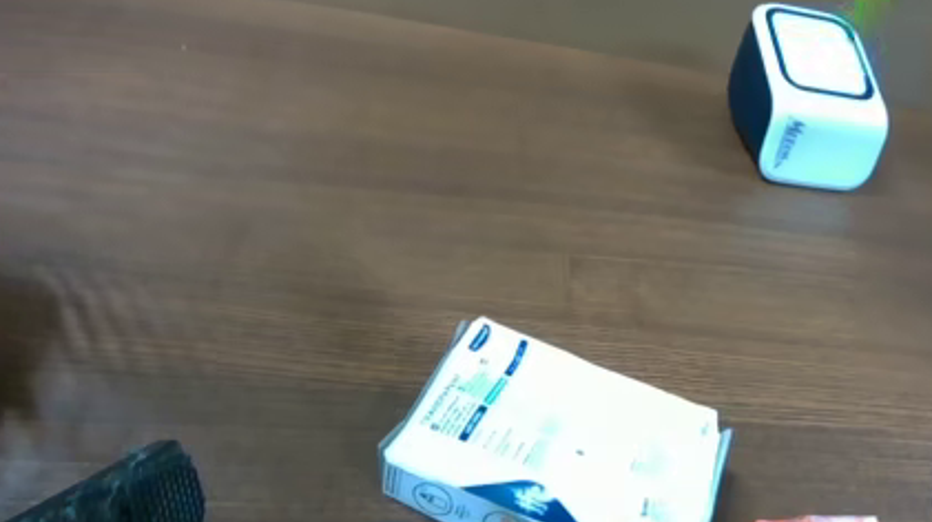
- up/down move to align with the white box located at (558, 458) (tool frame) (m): down 0.12
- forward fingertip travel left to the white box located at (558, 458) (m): 0.12
